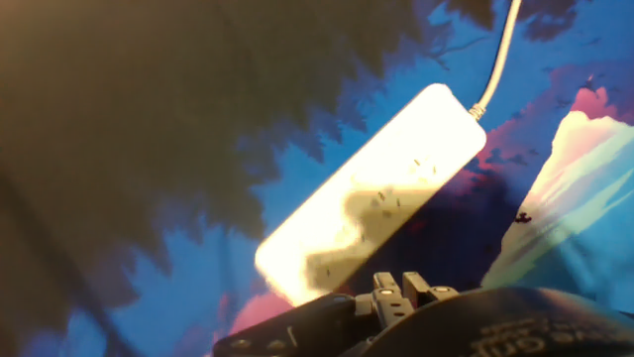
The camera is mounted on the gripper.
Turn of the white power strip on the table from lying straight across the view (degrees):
44
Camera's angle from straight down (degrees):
5
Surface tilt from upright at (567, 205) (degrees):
90
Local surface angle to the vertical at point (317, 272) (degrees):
86
